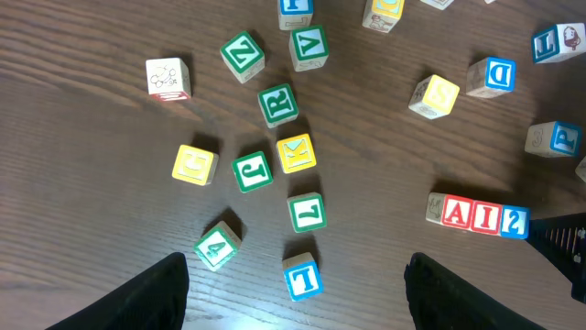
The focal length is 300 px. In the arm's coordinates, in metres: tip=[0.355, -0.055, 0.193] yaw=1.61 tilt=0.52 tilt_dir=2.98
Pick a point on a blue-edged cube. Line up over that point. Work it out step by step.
Blue-edged cube: at (299, 266)
Where the gripper would land: (271, 209)
Gap right in the image ≈ 0.025 m
Gap up in the image ≈ -0.048 m
Image right, in the arm's axes = (cos(yaw), sin(yaw)) = (cos(1.61), sin(1.61)) = (-0.039, 0.999)
Image up, in the arm's axes = (-sin(yaw), cos(yaw)) = (-0.999, -0.039)
Move = gap right · image right + gap up · image up = 0.025 · (-0.039, 0.999) + (-0.048) · (-0.999, -0.039) = (0.047, 0.027) m
Target = tip + move = (0.355, -0.055) + (0.047, 0.027) = (0.402, -0.028) m
Distance to move = √(0.047² + 0.027²) = 0.054 m
Lined up to begin with (within 0.02 m)? 0.054 ≥ 0.02, so no
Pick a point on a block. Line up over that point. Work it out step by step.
Block: at (243, 55)
Where the gripper would land: (271, 209)
Gap right in the image ≈ -0.028 m
Gap up in the image ≈ 0.140 m
Image right, in the arm's axes = (cos(yaw), sin(yaw)) = (cos(1.61), sin(1.61)) = (-0.039, 0.999)
Image up, in the arm's axes = (-sin(yaw), cos(yaw)) = (-0.999, -0.039)
Move = gap right · image right + gap up · image up = -0.028 · (-0.039, 0.999) + 0.140 · (-0.999, -0.039) = (-0.139, -0.033) m
Target = tip + move = (0.355, -0.055) + (-0.139, -0.033) = (0.216, -0.088) m
Distance to move = √((-0.139)² + (-0.033)²) = 0.143 m
Lined up to begin with (within 0.02 m)? 0.143 ≥ 0.02, so no
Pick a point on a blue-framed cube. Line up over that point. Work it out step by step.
Blue-framed cube: at (515, 220)
Where the gripper would land: (271, 209)
Gap right in the image ≈ 0.236 m
Gap up in the image ≈ -0.008 m
Image right, in the arm's axes = (cos(yaw), sin(yaw)) = (cos(1.61), sin(1.61)) = (-0.039, 0.999)
Image up, in the arm's axes = (-sin(yaw), cos(yaw)) = (-0.999, -0.039)
Move = gap right · image right + gap up · image up = 0.236 · (-0.039, 0.999) + (-0.008) · (-0.999, -0.039) = (-0.001, 0.236) m
Target = tip + move = (0.355, -0.055) + (-0.001, 0.236) = (0.354, 0.181) m
Distance to move = √((-0.001)² + 0.236²) = 0.236 m
Lined up to begin with (within 0.02 m)? 0.236 ≥ 0.02, so no
